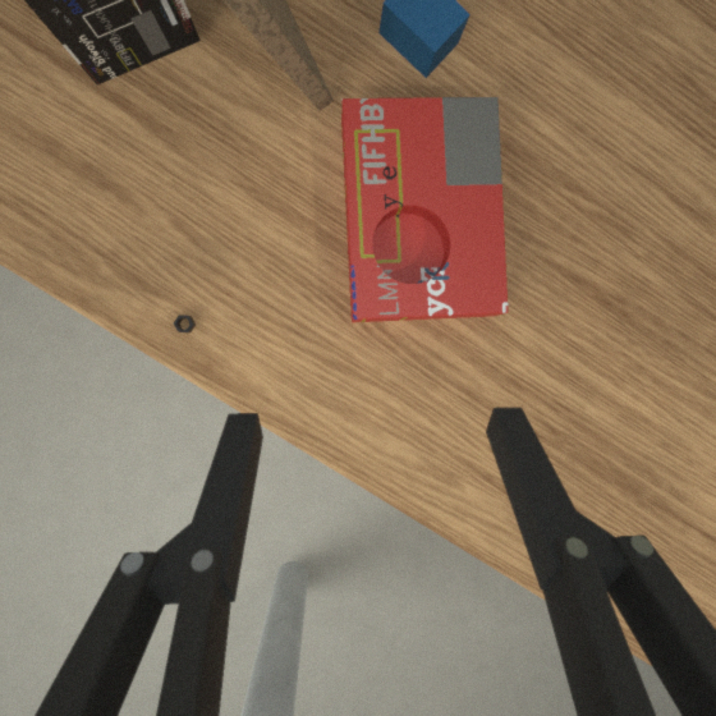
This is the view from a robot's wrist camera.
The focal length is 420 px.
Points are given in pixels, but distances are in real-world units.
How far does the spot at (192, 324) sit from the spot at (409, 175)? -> Approximately 14.5 cm.
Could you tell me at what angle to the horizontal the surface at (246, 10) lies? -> Approximately 90 deg.
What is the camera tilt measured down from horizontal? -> Approximately 86 deg.
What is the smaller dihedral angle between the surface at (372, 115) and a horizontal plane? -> Approximately 0 deg.
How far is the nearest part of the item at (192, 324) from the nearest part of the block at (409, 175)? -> Approximately 8.9 cm.
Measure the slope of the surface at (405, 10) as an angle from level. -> Approximately 0 deg.
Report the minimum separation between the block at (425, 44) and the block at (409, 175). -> Approximately 2.4 cm.
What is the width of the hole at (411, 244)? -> Approximately 4.3 cm.
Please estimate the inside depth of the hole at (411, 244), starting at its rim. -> Approximately 1.4 cm.
